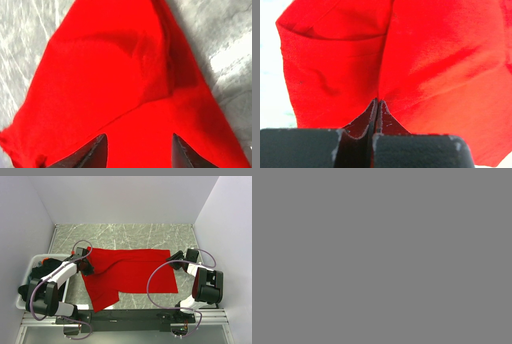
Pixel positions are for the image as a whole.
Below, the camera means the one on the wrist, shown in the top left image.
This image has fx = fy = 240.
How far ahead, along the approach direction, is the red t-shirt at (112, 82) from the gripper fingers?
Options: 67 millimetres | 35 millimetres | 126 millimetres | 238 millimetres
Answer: 67 millimetres
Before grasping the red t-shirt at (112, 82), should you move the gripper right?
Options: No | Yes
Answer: No
